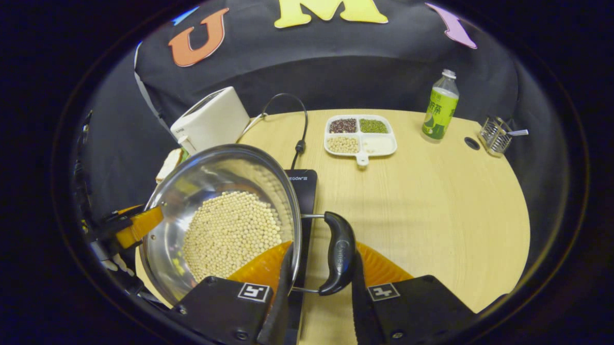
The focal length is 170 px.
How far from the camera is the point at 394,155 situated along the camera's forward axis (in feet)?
1.014

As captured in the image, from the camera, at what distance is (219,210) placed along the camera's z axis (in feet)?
0.721

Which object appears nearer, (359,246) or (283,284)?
(283,284)

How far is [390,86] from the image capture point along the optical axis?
0.435m

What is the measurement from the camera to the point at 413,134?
1.116 ft

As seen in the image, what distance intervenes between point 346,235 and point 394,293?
6.6cm

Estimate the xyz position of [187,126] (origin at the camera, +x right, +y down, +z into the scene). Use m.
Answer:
(-0.258, -0.115, 0.273)

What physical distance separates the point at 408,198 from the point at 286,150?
0.914 feet

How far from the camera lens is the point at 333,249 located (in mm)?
110

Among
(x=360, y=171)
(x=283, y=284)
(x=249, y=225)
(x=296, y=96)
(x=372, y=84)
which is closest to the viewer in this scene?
(x=283, y=284)

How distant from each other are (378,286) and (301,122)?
17.61 inches

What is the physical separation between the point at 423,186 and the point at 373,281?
253 mm

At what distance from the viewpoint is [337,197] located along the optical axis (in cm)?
27.5

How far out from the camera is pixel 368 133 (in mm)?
336

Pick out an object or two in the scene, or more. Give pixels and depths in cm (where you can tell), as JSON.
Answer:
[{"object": "small wire rack", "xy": [496, 135]}, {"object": "green-labelled bottle", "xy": [440, 106], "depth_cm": 23.0}]

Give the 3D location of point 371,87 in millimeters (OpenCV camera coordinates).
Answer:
(208, -328, 454)

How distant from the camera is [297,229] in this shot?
0.121 metres

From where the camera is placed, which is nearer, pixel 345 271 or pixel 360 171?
pixel 345 271
